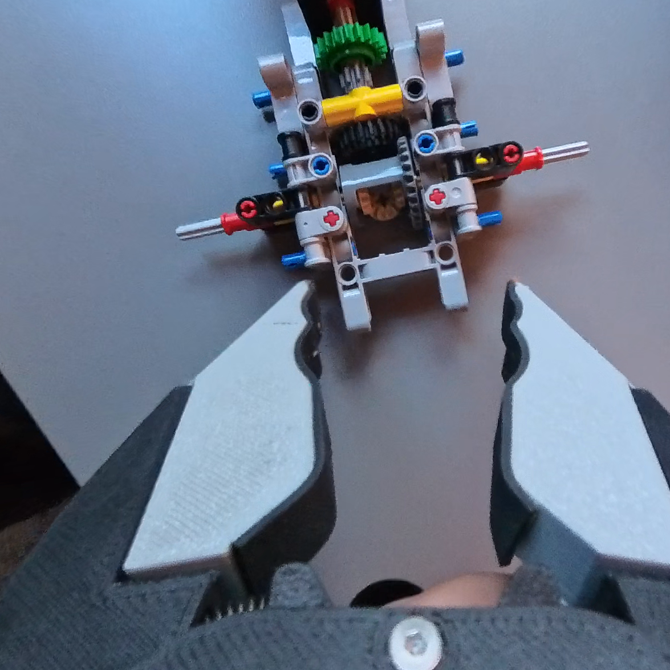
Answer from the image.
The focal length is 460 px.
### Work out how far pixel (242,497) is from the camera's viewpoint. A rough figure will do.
7 centimetres.

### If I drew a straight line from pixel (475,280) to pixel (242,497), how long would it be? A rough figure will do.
12 centimetres.

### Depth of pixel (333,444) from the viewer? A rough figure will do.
17 centimetres.

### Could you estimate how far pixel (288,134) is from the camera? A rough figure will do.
15 centimetres.

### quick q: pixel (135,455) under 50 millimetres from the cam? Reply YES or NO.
NO.

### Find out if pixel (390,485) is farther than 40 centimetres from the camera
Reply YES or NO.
NO.

